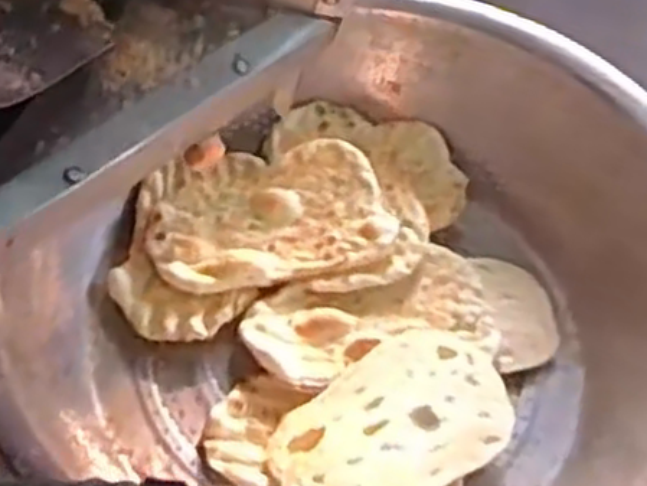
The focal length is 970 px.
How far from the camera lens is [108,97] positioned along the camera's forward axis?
715 millimetres

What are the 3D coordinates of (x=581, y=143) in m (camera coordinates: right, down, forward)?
(0.259, -0.103, 1.019)

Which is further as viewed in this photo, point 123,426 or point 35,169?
point 123,426

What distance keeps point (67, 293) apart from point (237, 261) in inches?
6.83

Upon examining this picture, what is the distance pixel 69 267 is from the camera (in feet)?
3.21

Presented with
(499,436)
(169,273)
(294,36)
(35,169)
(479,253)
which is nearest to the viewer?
(35,169)

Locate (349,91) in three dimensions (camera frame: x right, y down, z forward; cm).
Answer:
(3.0, -17.6, 113.3)

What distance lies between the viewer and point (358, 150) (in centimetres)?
106.2

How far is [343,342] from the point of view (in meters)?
0.98

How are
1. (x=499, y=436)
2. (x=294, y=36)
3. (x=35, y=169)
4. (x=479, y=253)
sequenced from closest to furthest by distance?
(x=35, y=169) < (x=294, y=36) < (x=499, y=436) < (x=479, y=253)

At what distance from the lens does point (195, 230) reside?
1028mm

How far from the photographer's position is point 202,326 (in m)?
0.98

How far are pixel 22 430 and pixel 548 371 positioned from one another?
0.53m

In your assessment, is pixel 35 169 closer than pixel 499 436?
Yes

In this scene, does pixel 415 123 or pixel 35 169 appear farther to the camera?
pixel 415 123

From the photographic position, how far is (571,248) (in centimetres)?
104.8

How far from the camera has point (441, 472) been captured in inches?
34.88

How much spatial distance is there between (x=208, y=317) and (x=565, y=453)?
14.00 inches

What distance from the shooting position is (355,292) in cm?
100.7

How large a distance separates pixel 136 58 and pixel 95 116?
57 millimetres

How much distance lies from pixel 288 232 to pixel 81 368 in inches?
9.97

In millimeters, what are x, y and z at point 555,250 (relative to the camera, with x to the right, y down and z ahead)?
(241, 5, 1064)

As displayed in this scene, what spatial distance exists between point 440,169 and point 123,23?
46.1 cm
